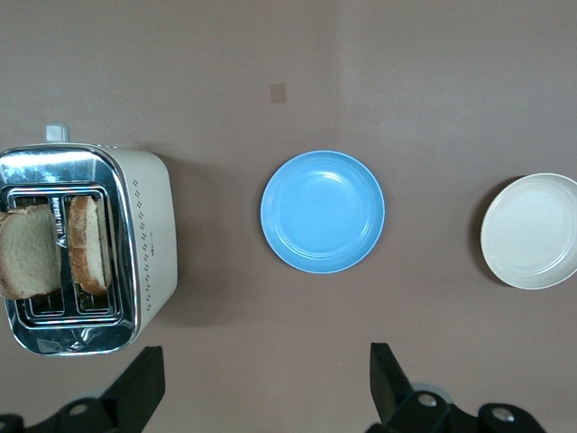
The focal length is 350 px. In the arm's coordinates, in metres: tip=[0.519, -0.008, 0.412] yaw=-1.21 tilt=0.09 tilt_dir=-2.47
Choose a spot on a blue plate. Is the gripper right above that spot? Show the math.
Blue plate: pixel (323, 202)
Going straight down, the gripper lands at: (278, 215)
Offset right in the image ≈ 0.074 m
Offset up in the image ≈ 0.020 m
Image right, in the arm's axes = (cos(yaw), sin(yaw)) = (cos(-1.21), sin(-1.21)) = (0.353, -0.936)
Image up, in the arm's axes = (-sin(yaw), cos(yaw)) = (0.936, 0.353)
Move = offset right × image right + offset up × image up = 0.074 × (0.353, -0.936) + 0.020 × (0.936, 0.353) = (0.045, -0.062) m
Goal = tip + move = (0.519, -0.008) + (0.045, -0.062) = (0.564, -0.070) m
Length of the move = √(0.045² + (-0.062)²) = 0.077 m
Lined up (within 0.02 m)? 0.077 ≥ 0.02, so no
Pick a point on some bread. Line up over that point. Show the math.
Bread: pixel (29, 248)
Going straight down, the gripper lands at: (278, 215)
Offset right in the image ≈ -0.271 m
Offset up in the image ≈ 0.001 m
Image right, in the arm's axes = (cos(yaw), sin(yaw)) = (cos(-1.21), sin(-1.21)) = (0.353, -0.936)
Image up, in the arm's axes = (-sin(yaw), cos(yaw)) = (0.936, 0.353)
Move = offset right × image right + offset up × image up = -0.271 × (0.353, -0.936) + 0.001 × (0.936, 0.353) = (-0.095, 0.254) m
Goal = tip + move = (0.519, -0.008) + (-0.095, 0.254) = (0.424, 0.246) m
Length of the move = √((-0.095)² + 0.254²) = 0.271 m
Already lined up (within 0.02 m)? 0.271 ≥ 0.02, so no
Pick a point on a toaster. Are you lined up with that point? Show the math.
Toaster: pixel (68, 322)
Going straight down, the gripper lands at: (278, 215)
Offset right in the image ≈ -0.248 m
Offset up in the image ≈ -0.093 m
Image right, in the arm's axes = (cos(yaw), sin(yaw)) = (cos(-1.21), sin(-1.21)) = (0.353, -0.936)
Image up, in the arm's axes = (-sin(yaw), cos(yaw)) = (0.936, 0.353)
Move = offset right × image right + offset up × image up = -0.248 × (0.353, -0.936) + (-0.093) × (0.936, 0.353) = (-0.175, 0.199) m
Goal = tip + move = (0.519, -0.008) + (-0.175, 0.199) = (0.344, 0.191) m
Length of the move = √((-0.175)² + 0.199²) = 0.265 m
Lined up (within 0.02 m)? 0.265 ≥ 0.02, so no
